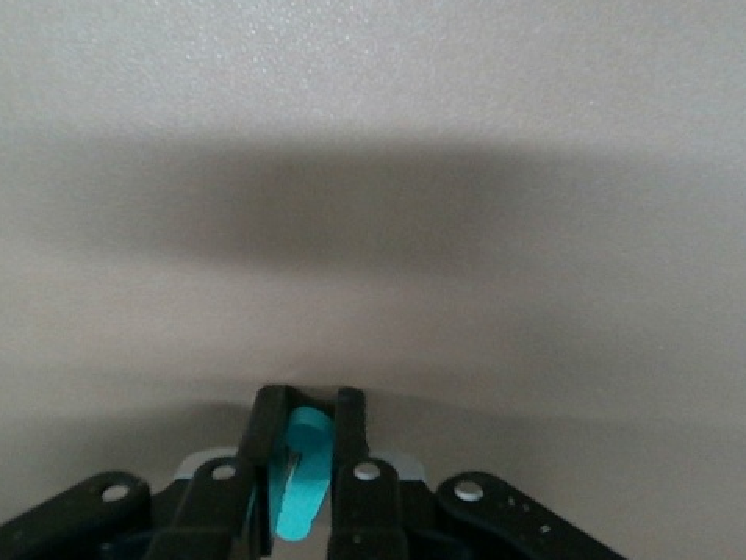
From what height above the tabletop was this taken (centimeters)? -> 14.6 centimetres.
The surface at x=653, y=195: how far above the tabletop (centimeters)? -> 0.0 centimetres.
